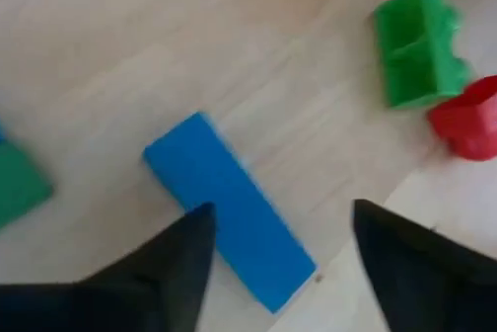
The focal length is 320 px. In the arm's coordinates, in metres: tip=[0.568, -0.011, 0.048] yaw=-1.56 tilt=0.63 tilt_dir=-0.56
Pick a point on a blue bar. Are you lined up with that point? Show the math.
Blue bar: pixel (228, 209)
Going straight down, the gripper lands at: (252, 212)
Error right in the picture ≈ -0.010 m
Error up in the picture ≈ 0.001 m
Picture right, in the arm's axes = (cos(yaw), sin(yaw)) = (cos(-1.56), sin(-1.56)) = (0.011, -1.000)
Picture up, in the arm's axes = (-sin(yaw), cos(yaw)) = (1.000, 0.011)
Move = error right * picture right + error up * picture up = -0.010 * (0.011, -1.000) + 0.001 * (1.000, 0.011) = (0.001, 0.010) m
New position = tip + move = (0.568, -0.011) + (0.001, 0.010) = (0.569, -0.001) m
Distance to move = sqrt(0.001^2 + 0.010^2) = 0.010 m
Lined up (within 0.02 m)? 0.010 < 0.02, so yes
